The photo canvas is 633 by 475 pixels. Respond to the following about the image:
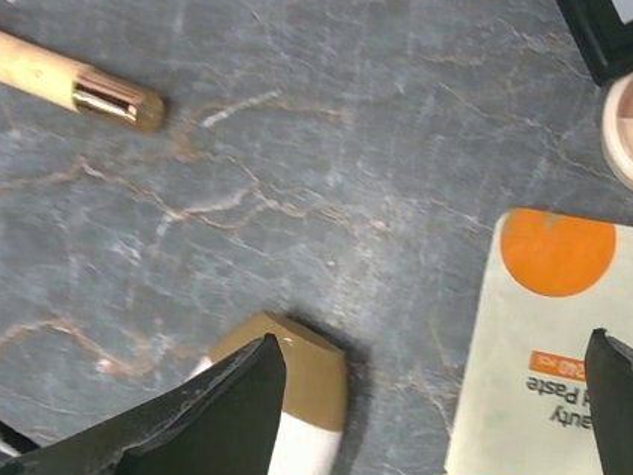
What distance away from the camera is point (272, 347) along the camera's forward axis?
0.143 meters

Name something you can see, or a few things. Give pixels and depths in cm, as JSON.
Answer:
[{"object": "sachet", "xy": [603, 305], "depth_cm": 20.6}]

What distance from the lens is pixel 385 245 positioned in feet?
0.783

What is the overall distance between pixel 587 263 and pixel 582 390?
0.141 ft

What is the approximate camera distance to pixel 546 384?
8.27 inches

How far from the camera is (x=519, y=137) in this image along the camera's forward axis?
224 mm

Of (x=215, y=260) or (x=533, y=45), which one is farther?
(x=215, y=260)

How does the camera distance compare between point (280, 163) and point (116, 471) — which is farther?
point (280, 163)

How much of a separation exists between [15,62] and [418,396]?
0.666 feet

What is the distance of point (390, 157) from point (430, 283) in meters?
0.049

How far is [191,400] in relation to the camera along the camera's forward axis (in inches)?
4.18

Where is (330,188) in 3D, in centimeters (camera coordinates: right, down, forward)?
(0.6, -1.8, 24.9)

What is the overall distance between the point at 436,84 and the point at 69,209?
158 mm

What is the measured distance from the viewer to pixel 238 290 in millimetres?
259

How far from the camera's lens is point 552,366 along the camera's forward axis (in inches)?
8.27

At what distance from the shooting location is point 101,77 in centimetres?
27.1

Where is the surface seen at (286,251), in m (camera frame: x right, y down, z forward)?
(-0.010, 0.006, 0.253)

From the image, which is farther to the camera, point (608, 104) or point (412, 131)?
point (412, 131)
